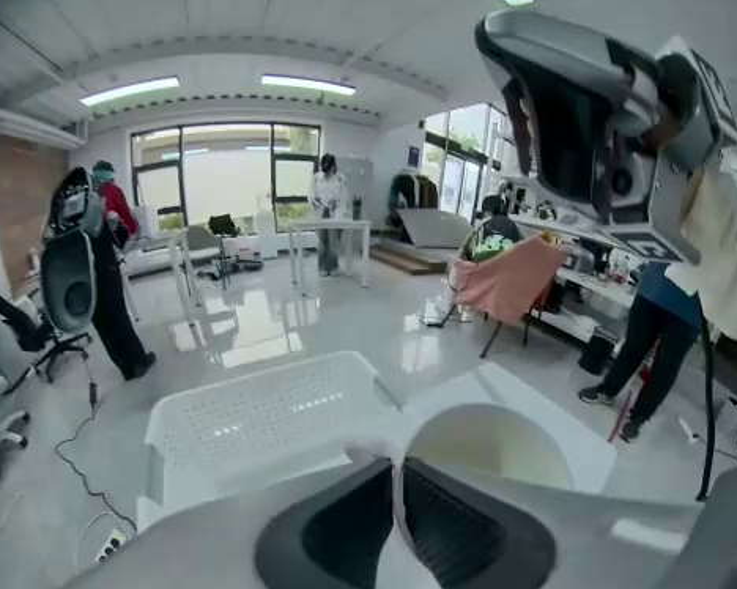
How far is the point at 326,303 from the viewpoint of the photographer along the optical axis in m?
2.44

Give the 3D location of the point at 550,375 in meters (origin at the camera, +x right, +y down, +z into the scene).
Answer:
(1.319, 0.546, 1.362)

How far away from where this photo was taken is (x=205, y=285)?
2.95 m

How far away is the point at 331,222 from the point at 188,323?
1647 mm

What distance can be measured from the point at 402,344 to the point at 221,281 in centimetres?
272.3

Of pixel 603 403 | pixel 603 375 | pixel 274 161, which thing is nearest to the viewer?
pixel 603 403

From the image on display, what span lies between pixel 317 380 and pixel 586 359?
6.845ft

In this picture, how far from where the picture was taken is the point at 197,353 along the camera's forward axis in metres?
1.53

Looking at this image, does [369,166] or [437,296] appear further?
[369,166]

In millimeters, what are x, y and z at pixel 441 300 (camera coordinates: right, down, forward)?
(837, 49, 2658)

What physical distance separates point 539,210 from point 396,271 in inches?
85.56

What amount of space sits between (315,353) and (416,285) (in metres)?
1.87

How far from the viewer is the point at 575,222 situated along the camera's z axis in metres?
1.58

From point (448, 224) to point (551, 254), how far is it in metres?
3.98

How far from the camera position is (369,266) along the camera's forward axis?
3946 millimetres

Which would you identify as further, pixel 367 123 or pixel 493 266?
pixel 367 123

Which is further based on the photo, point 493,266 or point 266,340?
point 266,340

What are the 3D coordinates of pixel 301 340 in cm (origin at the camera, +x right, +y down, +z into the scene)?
(-50.9, 34.0, 175.6)

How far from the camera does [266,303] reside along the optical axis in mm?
2404

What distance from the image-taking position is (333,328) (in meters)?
1.95

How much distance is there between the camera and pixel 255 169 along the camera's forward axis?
434.1 cm

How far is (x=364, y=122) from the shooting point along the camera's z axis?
4.57m

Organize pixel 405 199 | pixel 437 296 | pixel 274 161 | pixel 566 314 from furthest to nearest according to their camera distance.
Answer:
pixel 405 199
pixel 274 161
pixel 437 296
pixel 566 314
